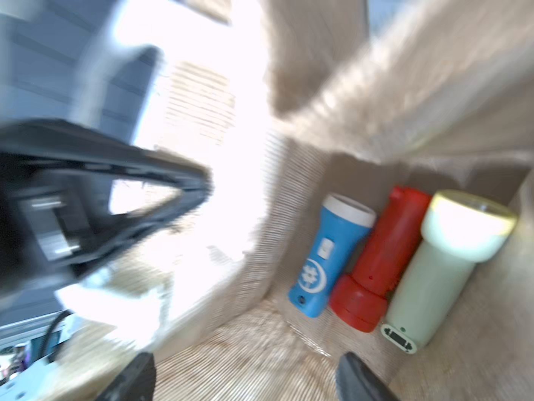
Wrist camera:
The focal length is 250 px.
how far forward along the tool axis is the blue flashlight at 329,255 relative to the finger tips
The blue flashlight at 329,255 is 0.155 meters ahead.
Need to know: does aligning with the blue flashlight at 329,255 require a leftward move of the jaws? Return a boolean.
false
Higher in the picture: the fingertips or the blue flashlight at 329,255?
The blue flashlight at 329,255 is higher in the picture.
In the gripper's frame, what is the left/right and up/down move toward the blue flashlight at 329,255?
Go 0.079 meters to the right and 0.055 meters down.
